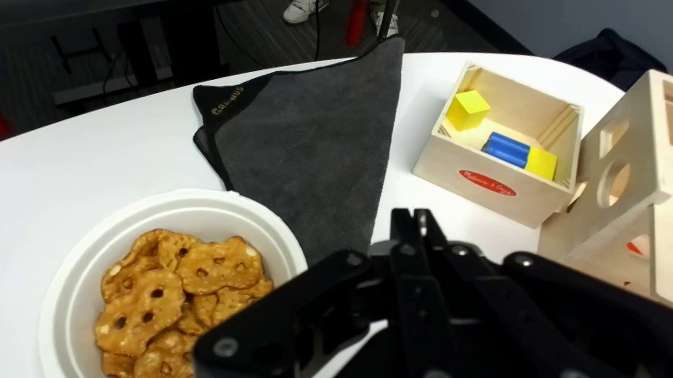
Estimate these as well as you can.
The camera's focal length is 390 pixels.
Do you think the point at 537,125 or the point at 330,18 is closer to the camera? Answer in a sentence.
From the camera's viewpoint, the closer of the point at 537,125 and the point at 330,18 is the point at 537,125.
Kindly provide the distance between the point at 330,18 and the dark cloth located at 310,142. Answer in a sentence.
distance from the point at 330,18 to the dark cloth located at 310,142 is roughly 64.2 in
Distance of the dark cloth located at 310,142 from camera < 26 in?
Yep.
Is the point at 621,184 nearer the camera than the point at 500,205 is?
Yep.
Which is at less depth: the point at 98,68 or the point at 269,141? Answer in a sentence.
Weighing the point at 98,68 against the point at 269,141 for camera distance, the nearer is the point at 269,141.
how far away is the point at 101,138 from the camera in this shot
Answer in a sentence.
The z-distance from the camera to the point at 101,138 is 14.5 in.
Can you estimate how far the point at 537,125 is from the point at 98,68? Answer in a sentence.
Between the point at 98,68 and the point at 537,125, the distance is 61.1 in.
